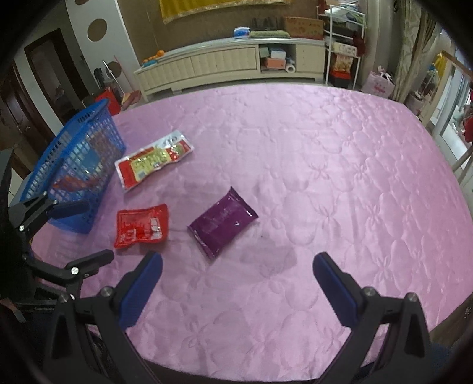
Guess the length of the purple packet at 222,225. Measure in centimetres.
7.3

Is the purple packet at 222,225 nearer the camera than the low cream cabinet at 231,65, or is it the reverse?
purple packet

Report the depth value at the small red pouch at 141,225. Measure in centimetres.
21.3

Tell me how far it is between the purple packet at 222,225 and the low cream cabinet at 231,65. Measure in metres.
1.382

